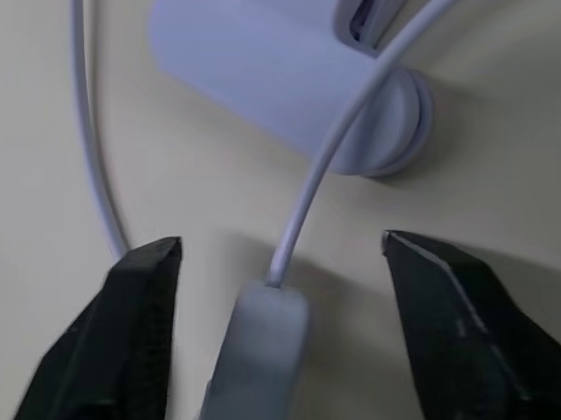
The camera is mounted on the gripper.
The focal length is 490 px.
the small white switch at (253, 368) z-depth (cm):
9.2
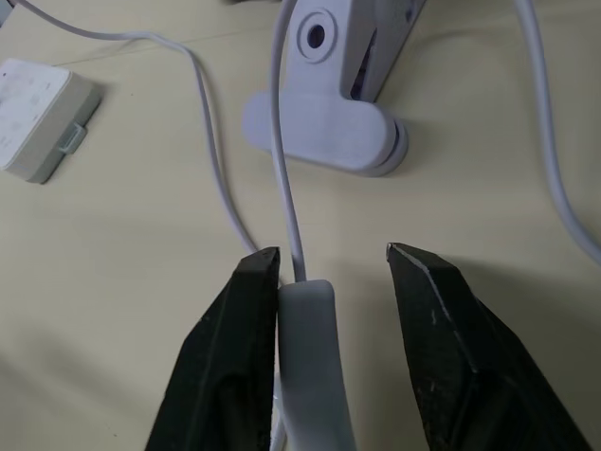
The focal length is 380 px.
the switch at (311, 362) z-depth (cm):
8.1
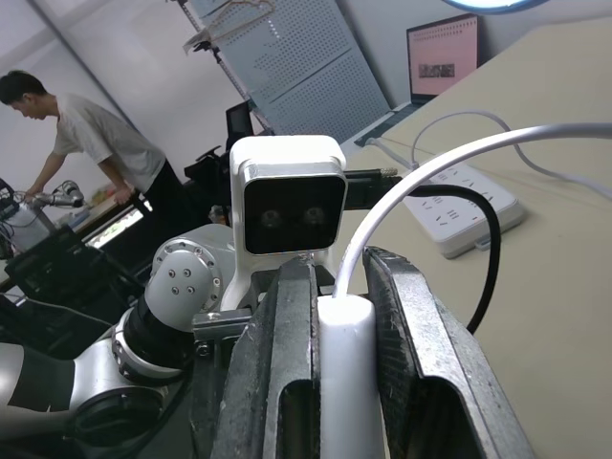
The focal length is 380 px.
the spot at (439, 273) z-depth (cm):
37.5
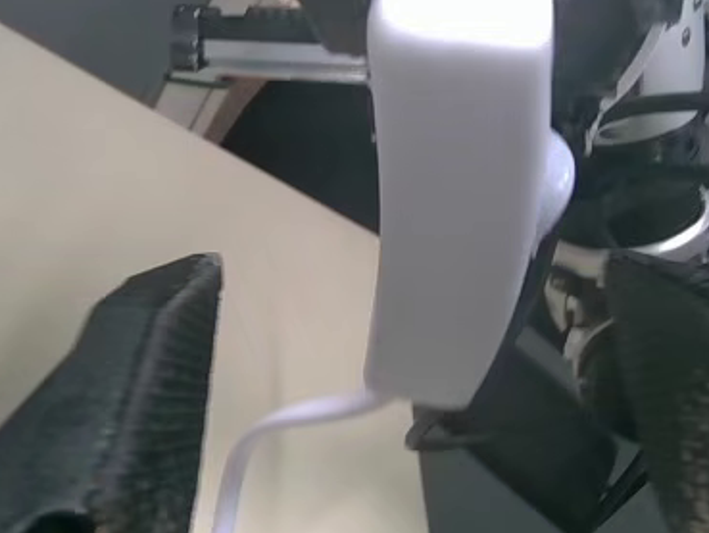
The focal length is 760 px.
the switch at (454, 129) z-depth (cm):
6.0
